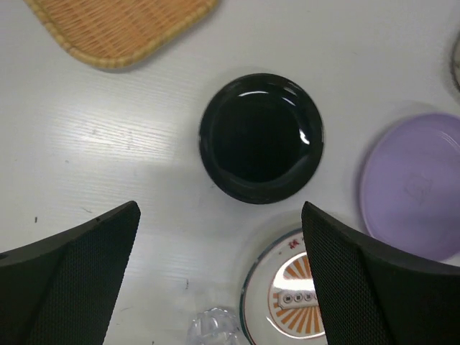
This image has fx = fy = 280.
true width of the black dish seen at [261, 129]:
14 centimetres
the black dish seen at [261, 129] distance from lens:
33 centimetres
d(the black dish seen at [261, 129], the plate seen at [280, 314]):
24 centimetres
